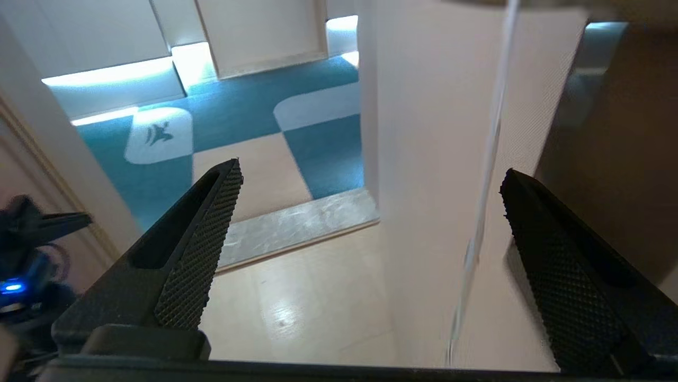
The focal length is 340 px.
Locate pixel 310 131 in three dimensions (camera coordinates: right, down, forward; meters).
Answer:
(-0.173, -0.365, 2.045)

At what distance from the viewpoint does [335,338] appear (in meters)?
1.058

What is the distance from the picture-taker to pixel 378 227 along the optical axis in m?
1.397

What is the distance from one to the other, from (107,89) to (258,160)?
4.788ft

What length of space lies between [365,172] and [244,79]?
178.7 centimetres

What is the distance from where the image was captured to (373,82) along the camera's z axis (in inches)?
42.21

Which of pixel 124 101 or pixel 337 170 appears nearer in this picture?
pixel 337 170

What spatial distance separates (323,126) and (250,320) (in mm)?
1268

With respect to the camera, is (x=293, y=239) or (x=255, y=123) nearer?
(x=293, y=239)

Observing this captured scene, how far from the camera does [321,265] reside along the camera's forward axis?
4.202 feet

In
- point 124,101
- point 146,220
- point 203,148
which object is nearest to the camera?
point 146,220

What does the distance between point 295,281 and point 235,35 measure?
2.271m

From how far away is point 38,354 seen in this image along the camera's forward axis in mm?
501

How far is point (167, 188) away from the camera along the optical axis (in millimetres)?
1736

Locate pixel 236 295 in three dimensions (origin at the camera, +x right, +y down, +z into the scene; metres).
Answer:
(-0.365, 0.362, 1.216)

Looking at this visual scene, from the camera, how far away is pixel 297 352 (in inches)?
40.92

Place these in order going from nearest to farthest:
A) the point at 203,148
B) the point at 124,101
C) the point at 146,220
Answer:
the point at 146,220 → the point at 203,148 → the point at 124,101

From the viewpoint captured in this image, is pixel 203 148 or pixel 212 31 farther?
pixel 212 31

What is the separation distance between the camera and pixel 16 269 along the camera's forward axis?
0.438 metres

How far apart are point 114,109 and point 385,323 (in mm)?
2529

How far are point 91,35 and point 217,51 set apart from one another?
0.825 metres

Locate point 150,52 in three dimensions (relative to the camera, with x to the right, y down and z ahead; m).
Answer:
(-1.362, -1.015, 2.453)

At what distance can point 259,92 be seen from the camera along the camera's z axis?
255.5cm
